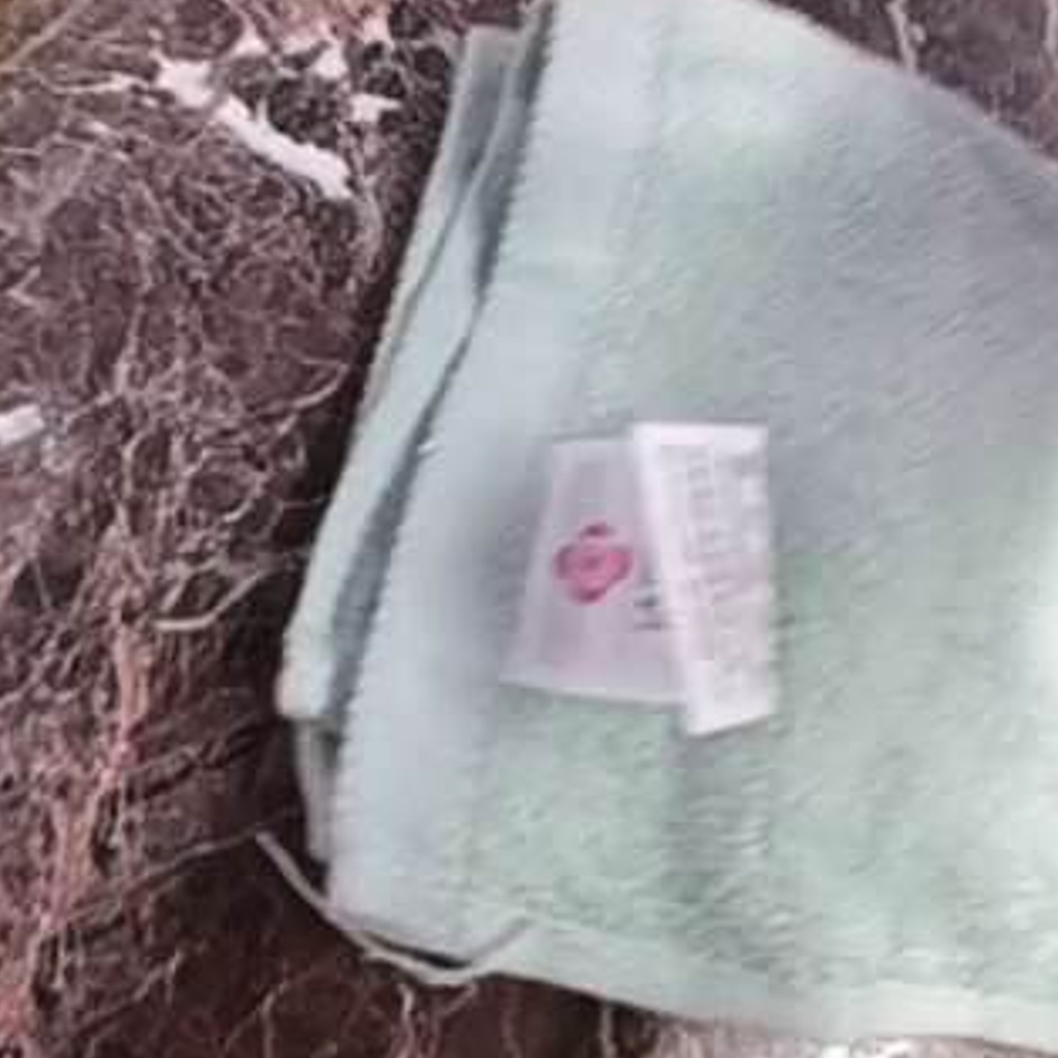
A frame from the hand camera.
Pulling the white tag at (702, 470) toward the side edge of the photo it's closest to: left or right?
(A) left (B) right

B

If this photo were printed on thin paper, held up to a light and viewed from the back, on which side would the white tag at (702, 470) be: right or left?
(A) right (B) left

B

